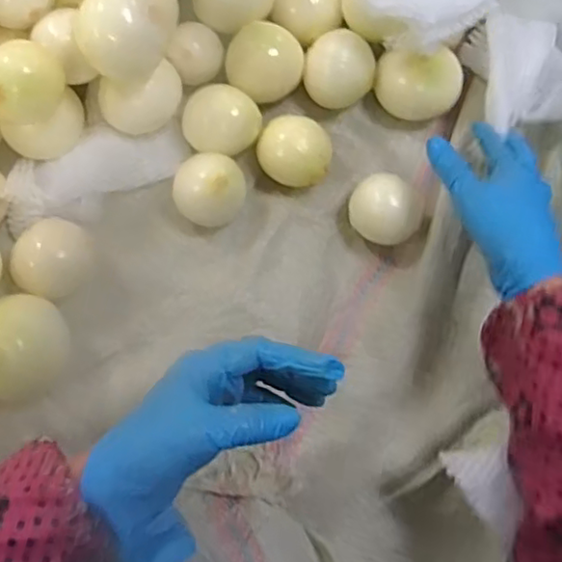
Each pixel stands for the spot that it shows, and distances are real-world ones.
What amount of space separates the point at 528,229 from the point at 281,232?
208 mm

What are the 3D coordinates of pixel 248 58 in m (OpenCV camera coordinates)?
(-0.032, -0.213, 0.564)

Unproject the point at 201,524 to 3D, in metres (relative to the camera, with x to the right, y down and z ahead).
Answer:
(-0.060, 0.168, 0.478)

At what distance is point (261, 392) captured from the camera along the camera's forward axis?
461mm

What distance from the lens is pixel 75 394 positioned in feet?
1.782

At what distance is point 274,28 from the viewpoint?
0.567 metres

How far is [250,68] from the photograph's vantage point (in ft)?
1.857

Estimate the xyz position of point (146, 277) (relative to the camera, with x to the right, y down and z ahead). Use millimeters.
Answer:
(-126, -6, 569)

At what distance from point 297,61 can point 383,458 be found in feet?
1.173

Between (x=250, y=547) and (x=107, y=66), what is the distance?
1.248ft

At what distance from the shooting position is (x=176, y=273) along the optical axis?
1.869 feet

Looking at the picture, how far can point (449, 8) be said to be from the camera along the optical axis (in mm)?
515

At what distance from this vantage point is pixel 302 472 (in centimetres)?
54.4

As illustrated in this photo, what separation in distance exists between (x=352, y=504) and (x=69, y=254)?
1.008ft

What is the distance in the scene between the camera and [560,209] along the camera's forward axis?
60.5 centimetres

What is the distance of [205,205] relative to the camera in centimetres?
53.2
